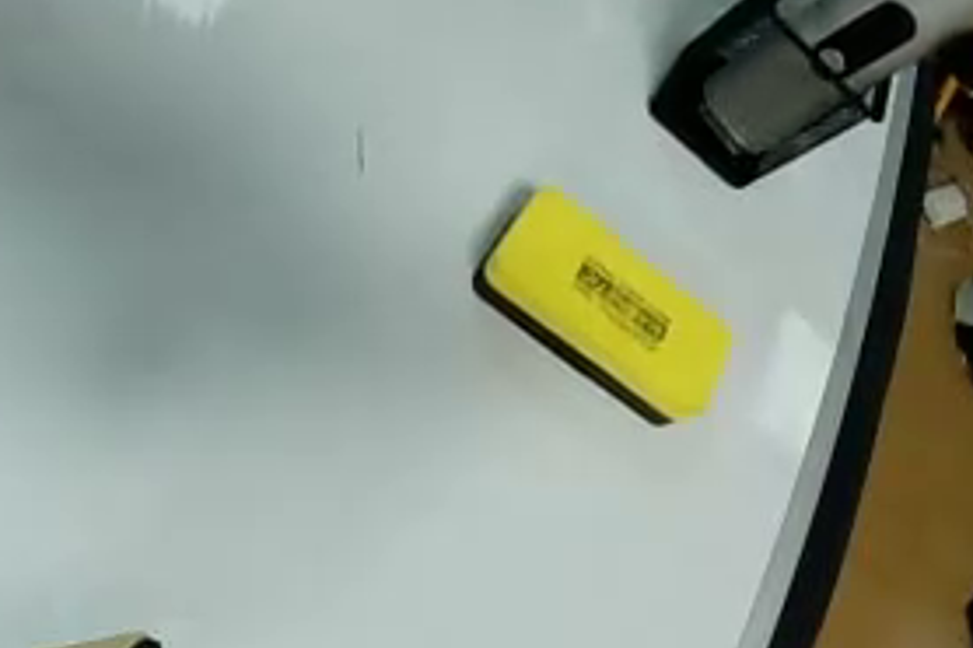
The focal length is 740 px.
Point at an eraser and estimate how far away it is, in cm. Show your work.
Pixel: (603, 302)
Edge pixels: (504, 229), (714, 387)
Size in the image = √((714 − 504)² + (387 − 229)²) = 263 px
Actual size ≈ 11.0 cm
Distance from the camera = focal length × actual size / size in the image = 740 × 11.0 / 263 = 31.0 cm
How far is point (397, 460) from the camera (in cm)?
26.6
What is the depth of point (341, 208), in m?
0.281
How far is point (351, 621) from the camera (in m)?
0.240
